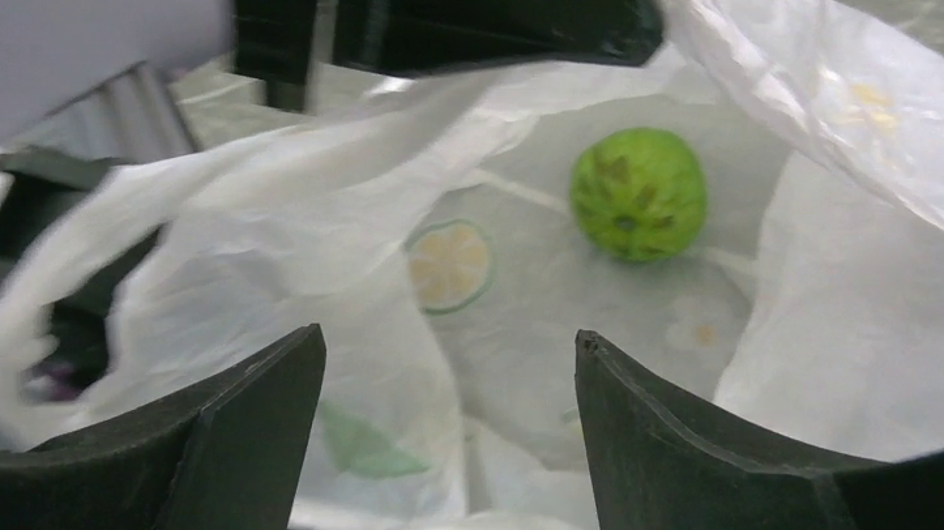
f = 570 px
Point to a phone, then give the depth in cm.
The camera can't see the phone from here.
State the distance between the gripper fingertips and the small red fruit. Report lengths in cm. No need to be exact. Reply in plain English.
I don't see a small red fruit.
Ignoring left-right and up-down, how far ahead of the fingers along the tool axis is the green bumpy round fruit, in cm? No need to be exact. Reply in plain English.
Something like 13 centimetres.
